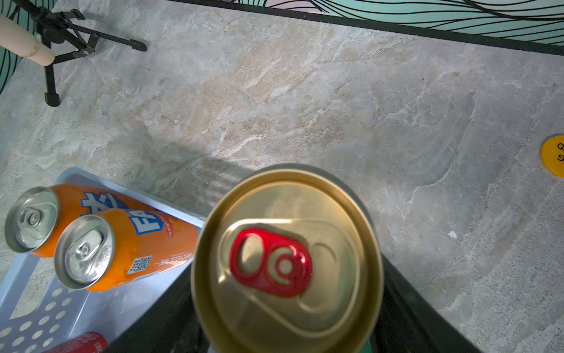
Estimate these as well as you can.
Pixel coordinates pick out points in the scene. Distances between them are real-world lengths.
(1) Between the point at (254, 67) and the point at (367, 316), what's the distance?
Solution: 35.4 cm
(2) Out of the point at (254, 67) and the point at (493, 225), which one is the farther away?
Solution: The point at (254, 67)
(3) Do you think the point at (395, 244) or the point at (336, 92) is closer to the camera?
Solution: The point at (395, 244)
